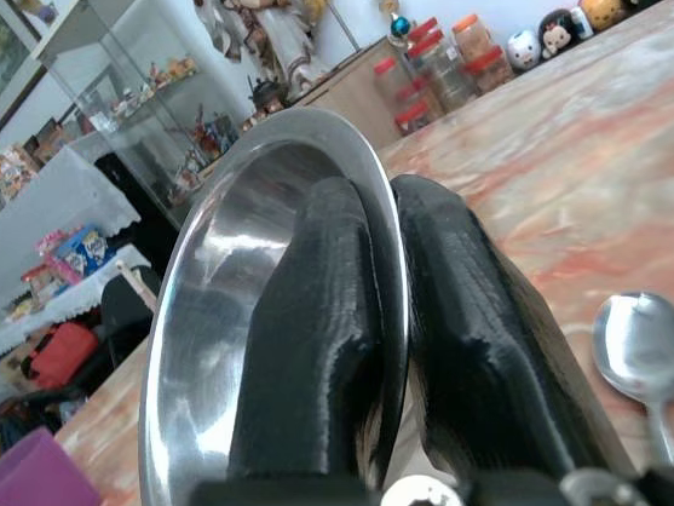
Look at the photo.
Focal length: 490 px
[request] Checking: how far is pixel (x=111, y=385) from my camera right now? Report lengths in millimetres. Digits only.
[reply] 830
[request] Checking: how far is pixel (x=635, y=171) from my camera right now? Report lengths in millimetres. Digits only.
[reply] 380
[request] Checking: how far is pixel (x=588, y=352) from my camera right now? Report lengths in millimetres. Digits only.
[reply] 261
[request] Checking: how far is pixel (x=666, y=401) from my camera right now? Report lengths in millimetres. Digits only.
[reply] 205
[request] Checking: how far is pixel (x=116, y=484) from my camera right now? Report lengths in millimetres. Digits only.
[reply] 483
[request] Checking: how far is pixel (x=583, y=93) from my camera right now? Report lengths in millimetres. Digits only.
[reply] 576
